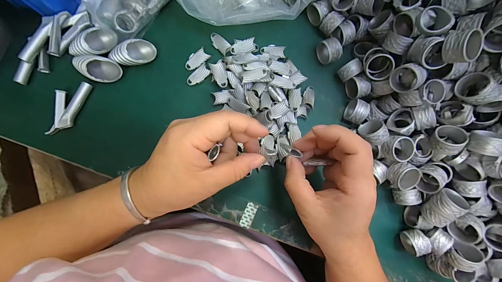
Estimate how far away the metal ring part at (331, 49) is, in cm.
27.0
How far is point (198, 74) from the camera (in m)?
0.256
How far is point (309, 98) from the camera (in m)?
0.265
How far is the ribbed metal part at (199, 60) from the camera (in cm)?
25.9
